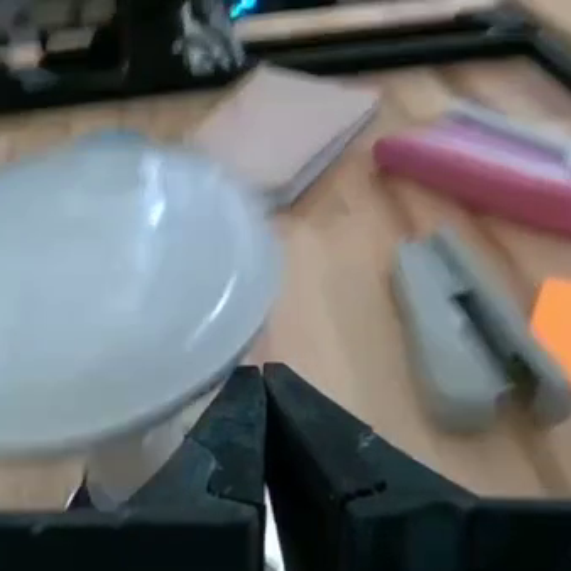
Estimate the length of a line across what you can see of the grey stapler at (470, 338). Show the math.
Real size ≈ 5.5 cm
Edge pixels: (414, 366), (519, 314)
Size in the image = √((519 - 414)² + (366 - 314)²) = 117 px
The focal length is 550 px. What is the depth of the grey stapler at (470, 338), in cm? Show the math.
Depth = focal length × real size / size in the image = 550 × 5.5 / 117 = 25.9 cm
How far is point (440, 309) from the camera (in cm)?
27.8
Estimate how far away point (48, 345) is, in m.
0.12
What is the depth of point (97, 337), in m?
0.12
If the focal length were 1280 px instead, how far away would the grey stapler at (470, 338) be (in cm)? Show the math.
Depth = focal length × real size / size in the image = 1280 × 5.5 / 117 = 60.2 cm
